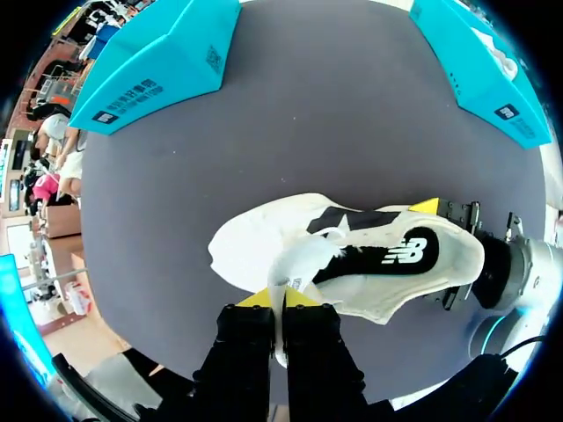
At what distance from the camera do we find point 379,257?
0.581 ft

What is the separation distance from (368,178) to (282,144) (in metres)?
0.115

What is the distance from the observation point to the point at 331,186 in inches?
8.54

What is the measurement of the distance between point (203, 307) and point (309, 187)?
0.818 feet

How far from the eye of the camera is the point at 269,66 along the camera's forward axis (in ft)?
0.711

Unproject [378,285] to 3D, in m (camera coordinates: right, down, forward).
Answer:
(0.103, 0.073, 0.166)

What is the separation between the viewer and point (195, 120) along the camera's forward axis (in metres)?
0.242

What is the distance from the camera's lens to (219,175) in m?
0.241

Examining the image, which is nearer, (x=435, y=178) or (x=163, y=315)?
(x=435, y=178)

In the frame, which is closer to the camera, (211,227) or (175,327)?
(211,227)

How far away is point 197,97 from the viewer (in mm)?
240

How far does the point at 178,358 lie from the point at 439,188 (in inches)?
24.17

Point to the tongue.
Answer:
(300, 262)

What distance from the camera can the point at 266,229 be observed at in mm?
184

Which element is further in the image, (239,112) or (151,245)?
(151,245)

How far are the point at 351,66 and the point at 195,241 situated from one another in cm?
35.4

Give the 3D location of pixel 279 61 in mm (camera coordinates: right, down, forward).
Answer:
(-1, -235, 214)

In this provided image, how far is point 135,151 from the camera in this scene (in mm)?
271
